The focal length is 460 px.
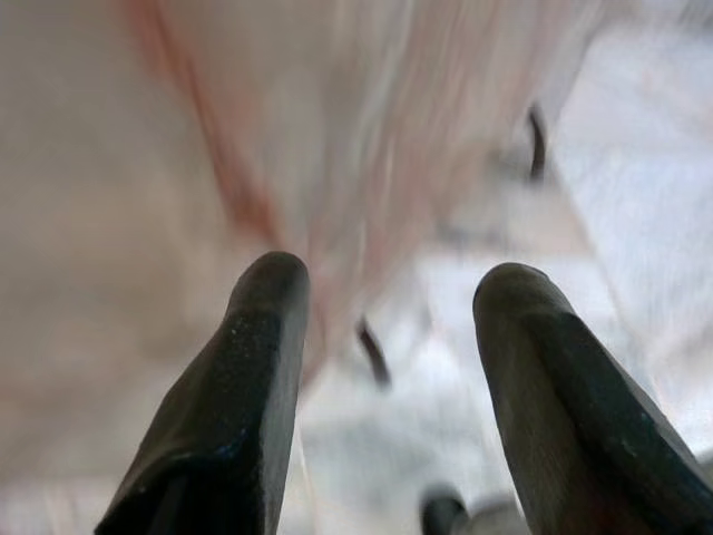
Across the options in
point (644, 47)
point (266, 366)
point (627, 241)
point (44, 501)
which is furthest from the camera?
point (644, 47)

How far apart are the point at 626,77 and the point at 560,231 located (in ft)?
1.30

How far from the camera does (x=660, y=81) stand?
932mm

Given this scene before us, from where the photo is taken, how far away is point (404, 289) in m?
0.77

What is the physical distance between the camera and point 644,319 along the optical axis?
758 mm

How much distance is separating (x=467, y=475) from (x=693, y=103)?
86.0 centimetres

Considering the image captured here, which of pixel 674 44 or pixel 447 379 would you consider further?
pixel 674 44

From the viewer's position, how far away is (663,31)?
3.196ft

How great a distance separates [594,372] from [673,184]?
0.99 meters

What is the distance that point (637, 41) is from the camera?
3.168 feet

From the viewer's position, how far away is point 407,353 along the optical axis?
28.54 inches

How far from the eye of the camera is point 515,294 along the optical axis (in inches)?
3.57

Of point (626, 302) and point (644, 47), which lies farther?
point (644, 47)

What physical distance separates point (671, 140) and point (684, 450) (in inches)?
40.93

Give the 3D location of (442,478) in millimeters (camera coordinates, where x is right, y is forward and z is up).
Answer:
(121, 660, -304)

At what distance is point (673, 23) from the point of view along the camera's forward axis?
38.60 inches

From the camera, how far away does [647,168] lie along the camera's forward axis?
867 mm

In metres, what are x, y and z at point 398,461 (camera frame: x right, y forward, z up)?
(0.057, 0.667, -0.282)

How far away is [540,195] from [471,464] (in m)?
0.49

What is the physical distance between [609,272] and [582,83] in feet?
1.36

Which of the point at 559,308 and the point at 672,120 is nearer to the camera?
the point at 559,308

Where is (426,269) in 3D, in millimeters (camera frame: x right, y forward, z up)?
(114, 785, 0)

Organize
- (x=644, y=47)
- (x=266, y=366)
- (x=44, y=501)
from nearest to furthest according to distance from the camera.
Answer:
(x=266, y=366) → (x=44, y=501) → (x=644, y=47)
